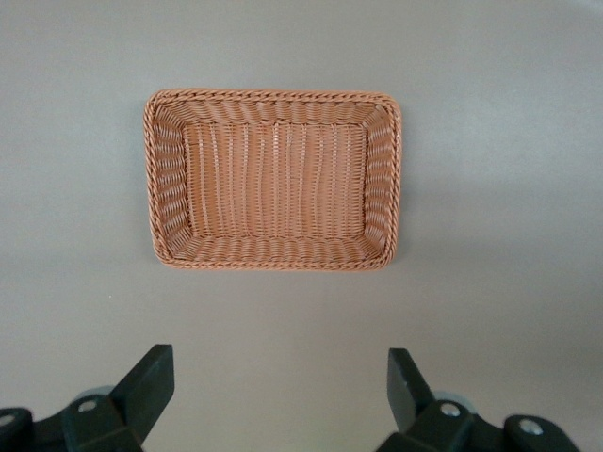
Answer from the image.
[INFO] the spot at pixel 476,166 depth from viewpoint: 22in.
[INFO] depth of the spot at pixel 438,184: 22in.
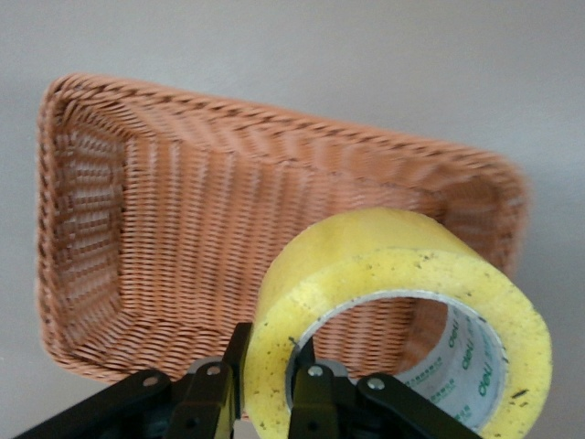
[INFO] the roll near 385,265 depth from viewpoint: 4in.
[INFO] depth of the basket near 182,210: 13in.
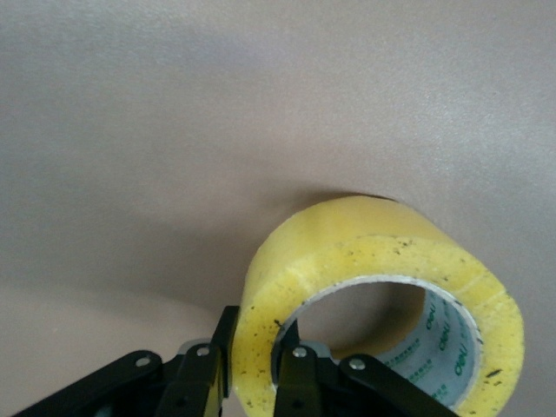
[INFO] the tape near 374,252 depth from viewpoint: 4in.
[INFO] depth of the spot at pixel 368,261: 4in.
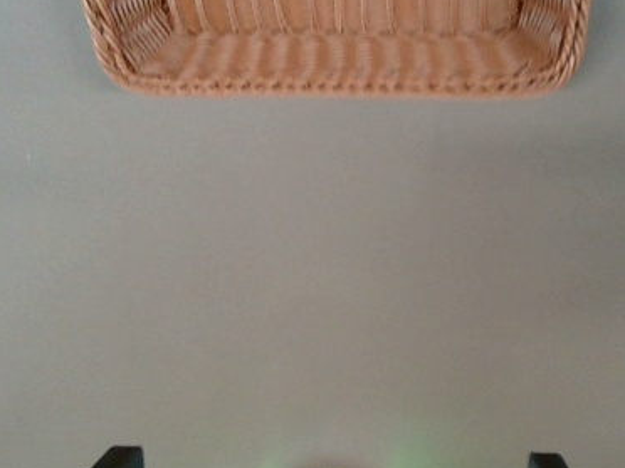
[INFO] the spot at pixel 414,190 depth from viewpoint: 22in.
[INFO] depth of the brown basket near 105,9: 18in.
